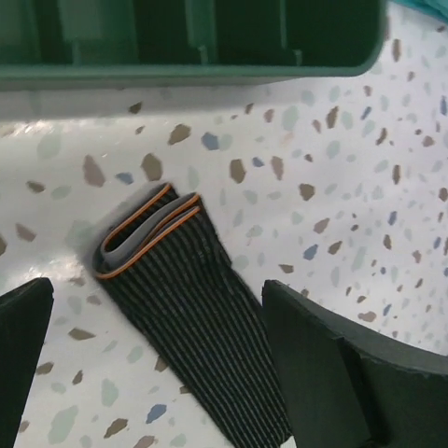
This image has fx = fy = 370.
the fabric at (172, 280) depth along approach from fingertips	5.0 centimeters
the fabric at (172, 280) sideways distance from gripper	right by 0.6 centimeters
